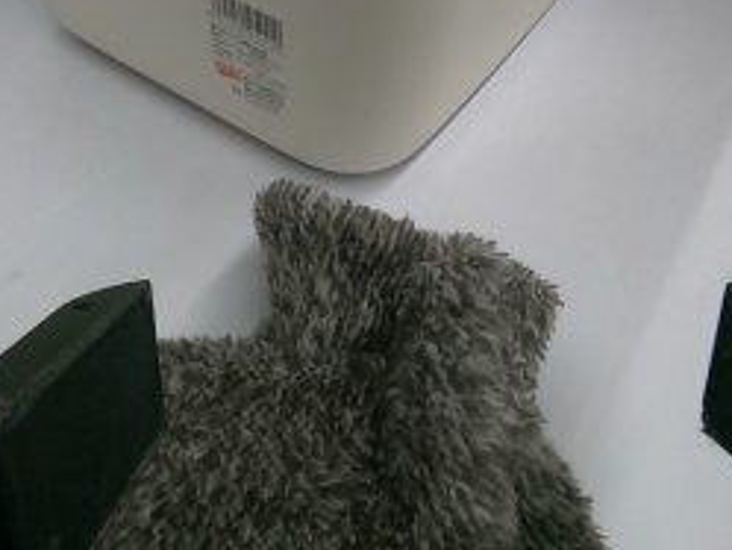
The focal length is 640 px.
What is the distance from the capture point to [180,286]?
19.8 centimetres

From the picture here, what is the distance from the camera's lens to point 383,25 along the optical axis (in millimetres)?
160

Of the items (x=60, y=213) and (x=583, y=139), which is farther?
(x=583, y=139)

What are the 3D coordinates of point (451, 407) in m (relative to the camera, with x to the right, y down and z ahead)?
(0.014, 0.022, 0.105)

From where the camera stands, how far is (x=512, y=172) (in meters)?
0.236

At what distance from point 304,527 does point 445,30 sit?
0.134 m

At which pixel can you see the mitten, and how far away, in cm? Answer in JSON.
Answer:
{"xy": [371, 445], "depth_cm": 12.3}

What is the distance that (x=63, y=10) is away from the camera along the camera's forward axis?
230 mm

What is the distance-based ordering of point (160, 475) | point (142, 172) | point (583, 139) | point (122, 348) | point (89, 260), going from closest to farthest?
1. point (122, 348)
2. point (160, 475)
3. point (89, 260)
4. point (142, 172)
5. point (583, 139)

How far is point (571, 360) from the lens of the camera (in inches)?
7.67

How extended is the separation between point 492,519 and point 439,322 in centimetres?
3.3

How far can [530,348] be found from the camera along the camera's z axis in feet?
0.501

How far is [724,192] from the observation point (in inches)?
9.45

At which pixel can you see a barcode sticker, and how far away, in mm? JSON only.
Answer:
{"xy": [245, 51], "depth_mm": 186}

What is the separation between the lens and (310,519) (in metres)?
0.111

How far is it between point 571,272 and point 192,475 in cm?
14.5

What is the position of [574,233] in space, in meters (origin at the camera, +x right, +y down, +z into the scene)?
(0.073, -0.014, 0.223)

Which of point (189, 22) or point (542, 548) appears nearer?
point (542, 548)

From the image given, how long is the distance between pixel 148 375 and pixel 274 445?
0.130ft
